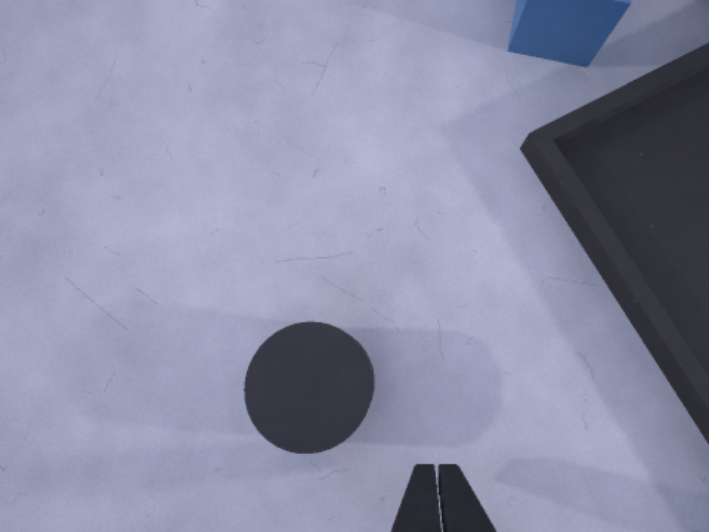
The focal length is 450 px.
Report the point-to-point distance between the cap near (309, 387) and the surface at (173, 144). I need it in inches. Answer in a sentence.
Answer:
The segment joining the cap near (309, 387) and the surface at (173, 144) has a length of 4.5 in.
please estimate depth for the cap near (309, 387)
I need it in inches. Answer in a sentence.
Answer:
Relative to the camera, the cap near (309, 387) sits at a depth of 5.6 in.
What's the spatial distance between the surface at (631, 222) and the surface at (142, 262) (inches)? Answer in a sentence.
Answer:
Between the surface at (631, 222) and the surface at (142, 262), the distance is 7.4 in.
How far from the camera would you say the surface at (226, 328) is (inches)? Answer in a sentence.
Answer:
The scene depth at the surface at (226, 328) is 6.7 in.
